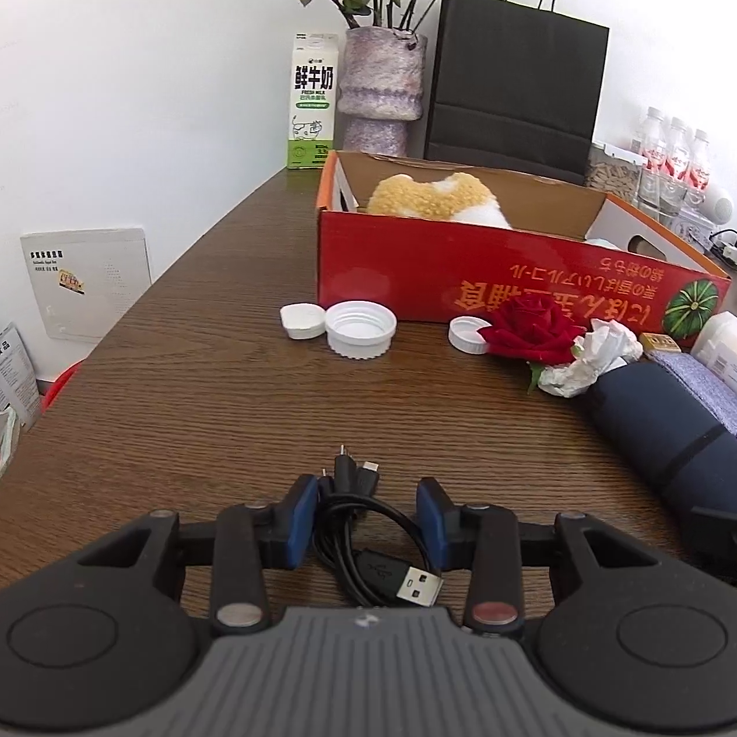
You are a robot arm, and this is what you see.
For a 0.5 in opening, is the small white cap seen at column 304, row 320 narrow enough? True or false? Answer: False
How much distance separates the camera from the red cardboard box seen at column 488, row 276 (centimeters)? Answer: The camera is 25.7 cm from the red cardboard box seen at column 488, row 276.
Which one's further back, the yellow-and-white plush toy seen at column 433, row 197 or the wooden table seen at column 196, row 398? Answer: My answer is the yellow-and-white plush toy.
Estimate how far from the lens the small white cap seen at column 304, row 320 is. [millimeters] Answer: 253 mm from the camera.
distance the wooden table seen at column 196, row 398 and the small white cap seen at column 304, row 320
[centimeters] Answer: Just about 7.8 cm.
